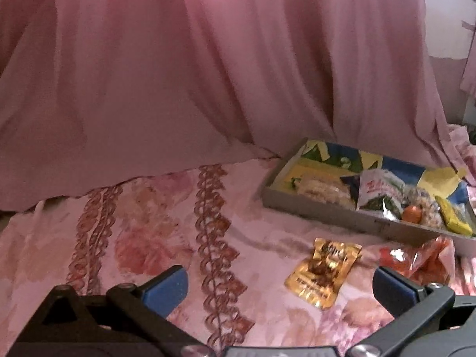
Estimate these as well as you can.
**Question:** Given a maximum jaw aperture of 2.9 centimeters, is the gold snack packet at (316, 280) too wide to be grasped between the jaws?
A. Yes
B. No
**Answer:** A. Yes

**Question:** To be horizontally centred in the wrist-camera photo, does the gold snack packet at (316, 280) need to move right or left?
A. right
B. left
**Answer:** B. left

